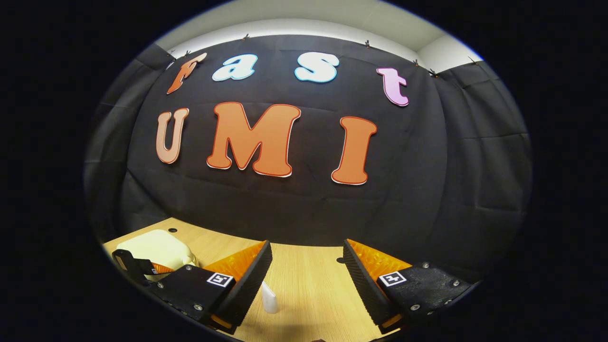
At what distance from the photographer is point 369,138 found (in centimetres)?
51.4

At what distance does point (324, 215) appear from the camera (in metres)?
0.598

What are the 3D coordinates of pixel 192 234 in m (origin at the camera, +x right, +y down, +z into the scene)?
(-0.533, 0.274, 0.596)

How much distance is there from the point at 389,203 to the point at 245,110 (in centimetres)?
70.2

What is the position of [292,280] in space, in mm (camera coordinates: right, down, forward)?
(-27, 363, 443)

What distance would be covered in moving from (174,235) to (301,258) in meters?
0.624

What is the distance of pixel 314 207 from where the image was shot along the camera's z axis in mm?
585

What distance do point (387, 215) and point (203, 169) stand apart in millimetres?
806

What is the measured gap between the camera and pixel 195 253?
1.525 ft

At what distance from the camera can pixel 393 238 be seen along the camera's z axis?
0.637m

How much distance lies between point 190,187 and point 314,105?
0.633 metres

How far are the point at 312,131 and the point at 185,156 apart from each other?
21.07 inches

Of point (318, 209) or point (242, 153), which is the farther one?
point (318, 209)

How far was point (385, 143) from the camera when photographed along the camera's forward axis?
520 millimetres

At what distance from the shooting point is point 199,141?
0.507 metres

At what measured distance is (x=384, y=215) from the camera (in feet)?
1.983

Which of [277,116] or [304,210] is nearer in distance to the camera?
[277,116]

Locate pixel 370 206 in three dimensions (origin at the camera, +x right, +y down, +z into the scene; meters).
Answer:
(0.285, 0.097, 0.591)

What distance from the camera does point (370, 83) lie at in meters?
0.452

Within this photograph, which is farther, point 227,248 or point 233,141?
point 227,248

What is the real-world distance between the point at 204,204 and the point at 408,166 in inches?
35.33
